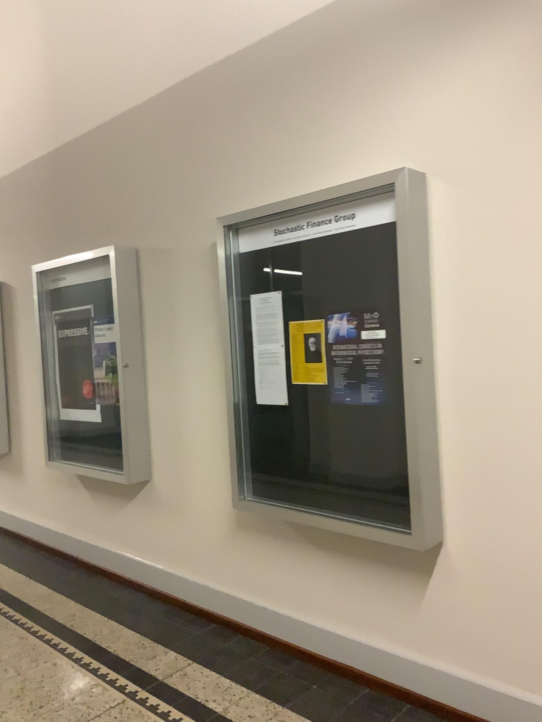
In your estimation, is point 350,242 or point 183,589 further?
point 183,589

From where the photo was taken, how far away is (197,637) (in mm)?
3160

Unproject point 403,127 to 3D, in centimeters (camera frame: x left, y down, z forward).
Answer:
(-55, -92, 245)

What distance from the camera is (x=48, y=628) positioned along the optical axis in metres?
3.40

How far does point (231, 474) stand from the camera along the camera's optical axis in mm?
3197

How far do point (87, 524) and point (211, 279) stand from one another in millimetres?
2136

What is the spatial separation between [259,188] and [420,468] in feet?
5.19

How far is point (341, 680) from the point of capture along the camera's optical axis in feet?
8.93

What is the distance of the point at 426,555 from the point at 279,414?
0.92 m

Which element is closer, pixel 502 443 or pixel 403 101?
pixel 502 443

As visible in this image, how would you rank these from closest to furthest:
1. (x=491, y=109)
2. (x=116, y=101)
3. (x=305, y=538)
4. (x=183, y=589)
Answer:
(x=491, y=109) < (x=305, y=538) < (x=183, y=589) < (x=116, y=101)

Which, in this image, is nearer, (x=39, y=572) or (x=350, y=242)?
(x=350, y=242)

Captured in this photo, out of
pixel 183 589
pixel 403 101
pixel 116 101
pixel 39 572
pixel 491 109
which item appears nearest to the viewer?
pixel 491 109

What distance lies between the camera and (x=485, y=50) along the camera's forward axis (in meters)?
2.21

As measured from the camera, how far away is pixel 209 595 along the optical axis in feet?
11.3

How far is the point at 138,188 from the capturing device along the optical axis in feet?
12.2

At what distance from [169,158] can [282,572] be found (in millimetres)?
2390

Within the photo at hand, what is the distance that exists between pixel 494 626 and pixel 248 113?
101 inches

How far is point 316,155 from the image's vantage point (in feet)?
9.07

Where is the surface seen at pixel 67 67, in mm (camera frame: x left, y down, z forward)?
(1424, -2013, 4246)

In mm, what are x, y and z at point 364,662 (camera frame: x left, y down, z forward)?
(-420, 1381, 2684)

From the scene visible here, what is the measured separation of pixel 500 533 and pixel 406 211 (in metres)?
1.29

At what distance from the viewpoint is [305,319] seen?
2.79 metres
